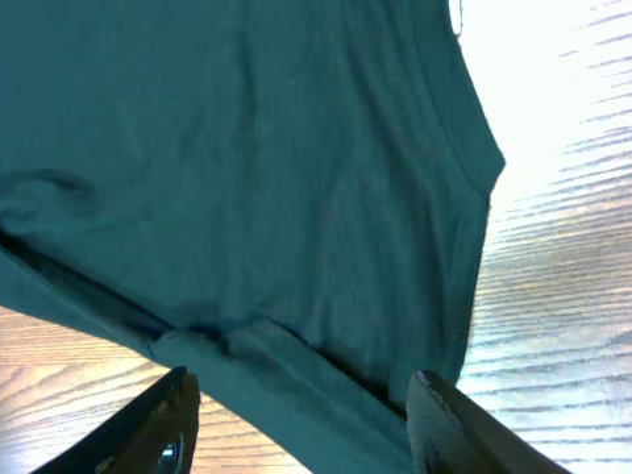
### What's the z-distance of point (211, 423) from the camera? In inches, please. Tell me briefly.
From where the picture was taken, point (211, 423) is about 12.5in away.

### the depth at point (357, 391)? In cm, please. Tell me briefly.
The camera is separated from point (357, 391) by 26.0cm.

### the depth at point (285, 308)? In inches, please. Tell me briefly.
From the viewpoint of this photo, point (285, 308) is 10.9in away.

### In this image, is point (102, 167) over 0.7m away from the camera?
No.

